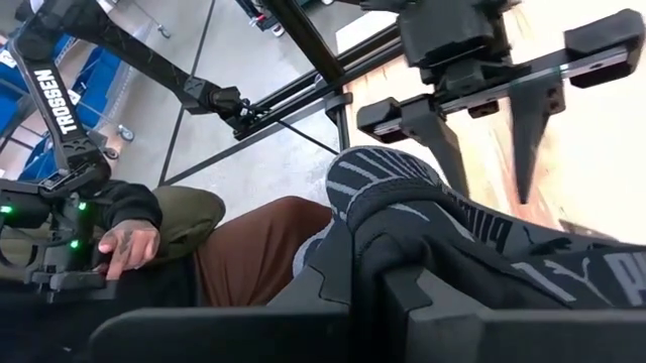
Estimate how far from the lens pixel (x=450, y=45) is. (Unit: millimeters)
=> 210 mm or so.
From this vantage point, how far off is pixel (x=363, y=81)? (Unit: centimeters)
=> Depth: 63.4 cm.
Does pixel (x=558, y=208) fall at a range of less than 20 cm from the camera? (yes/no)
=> No
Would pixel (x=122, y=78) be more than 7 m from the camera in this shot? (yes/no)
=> No
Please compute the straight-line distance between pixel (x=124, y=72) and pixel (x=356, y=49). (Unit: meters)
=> The distance is about 3.976 m.
